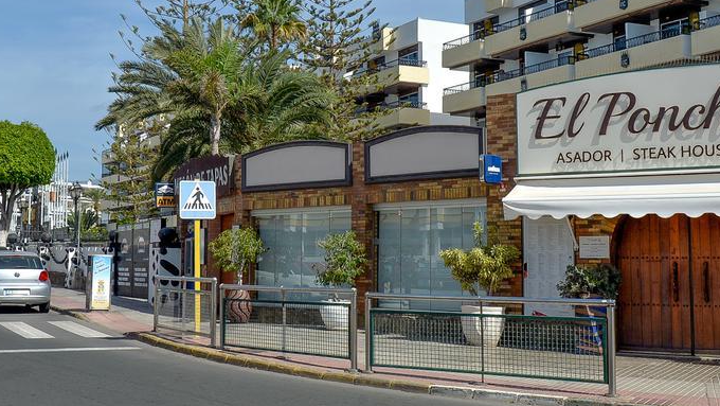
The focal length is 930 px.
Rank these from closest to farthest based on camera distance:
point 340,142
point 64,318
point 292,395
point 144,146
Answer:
point 292,395 < point 340,142 < point 64,318 < point 144,146

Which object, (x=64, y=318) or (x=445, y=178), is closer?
(x=445, y=178)

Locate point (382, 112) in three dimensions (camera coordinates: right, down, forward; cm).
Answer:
(122, -491, 5076)

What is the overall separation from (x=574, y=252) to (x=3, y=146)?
145 feet

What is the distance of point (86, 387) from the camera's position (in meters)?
11.4

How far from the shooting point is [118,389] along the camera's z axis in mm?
11264

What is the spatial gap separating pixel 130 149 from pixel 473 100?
20.8 m

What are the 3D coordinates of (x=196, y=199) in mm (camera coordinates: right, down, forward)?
(-3046, -58, 17134)

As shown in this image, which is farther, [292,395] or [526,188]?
[526,188]

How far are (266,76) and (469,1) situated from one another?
33702mm

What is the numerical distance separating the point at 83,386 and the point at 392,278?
8625 mm

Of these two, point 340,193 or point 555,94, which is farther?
point 340,193

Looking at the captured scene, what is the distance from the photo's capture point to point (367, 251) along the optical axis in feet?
62.3

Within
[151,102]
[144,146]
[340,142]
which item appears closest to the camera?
[340,142]

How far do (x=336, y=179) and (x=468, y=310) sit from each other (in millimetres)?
7370

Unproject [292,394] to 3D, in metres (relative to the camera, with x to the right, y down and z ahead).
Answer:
(-0.82, 2.32, 11.37)

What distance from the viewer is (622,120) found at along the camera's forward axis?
50.6ft

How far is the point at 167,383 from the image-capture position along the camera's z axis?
11972 millimetres

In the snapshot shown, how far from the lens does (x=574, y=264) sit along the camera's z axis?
15.8 meters

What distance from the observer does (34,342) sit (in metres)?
16.9

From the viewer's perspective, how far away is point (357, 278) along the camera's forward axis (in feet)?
62.7

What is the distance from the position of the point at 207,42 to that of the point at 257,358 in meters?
17.1

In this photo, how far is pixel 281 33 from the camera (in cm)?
3840
